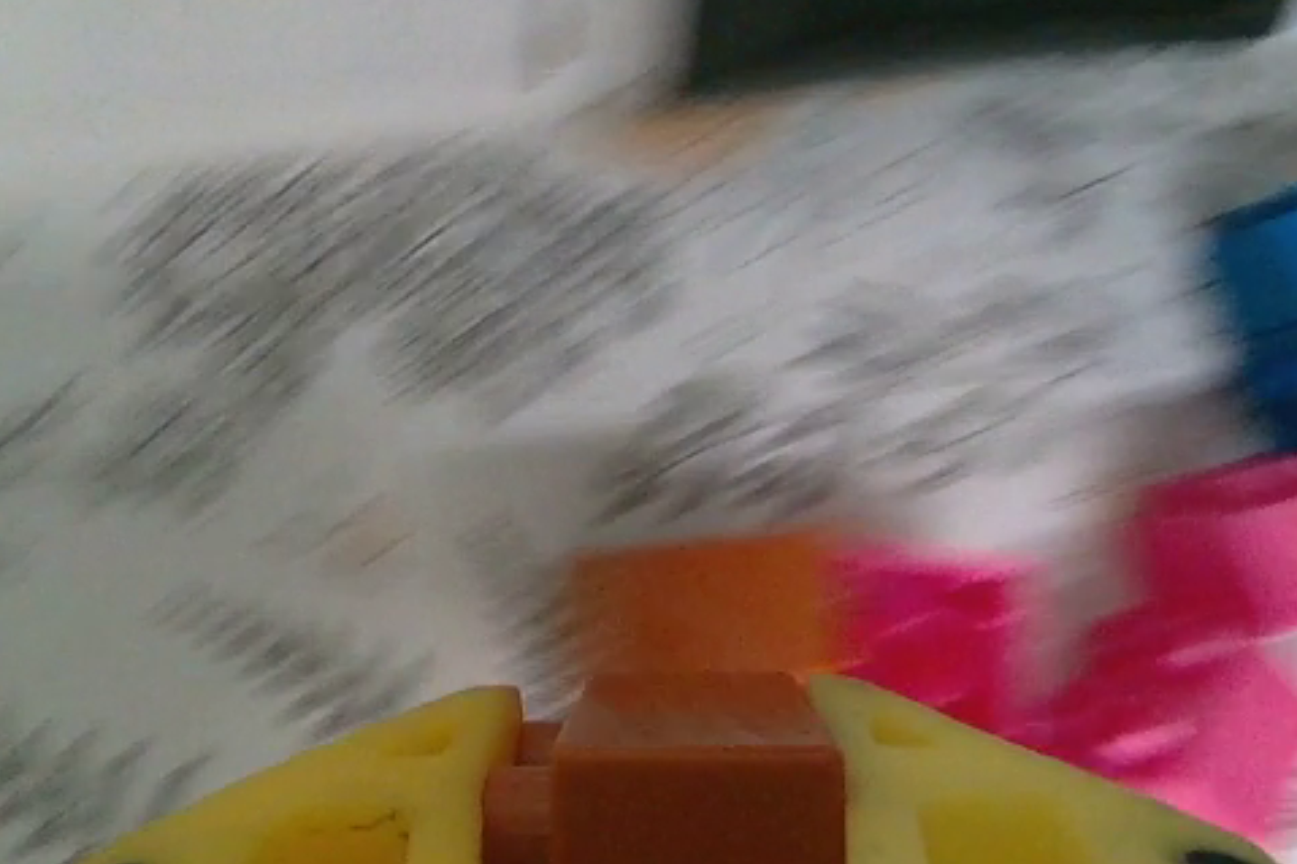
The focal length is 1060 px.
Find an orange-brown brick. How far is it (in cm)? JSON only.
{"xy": [699, 789], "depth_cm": 6.2}
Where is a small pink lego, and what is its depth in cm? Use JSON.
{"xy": [1271, 545], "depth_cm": 16.0}
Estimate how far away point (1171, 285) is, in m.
0.204
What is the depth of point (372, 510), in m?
0.153
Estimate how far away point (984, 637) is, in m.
0.153
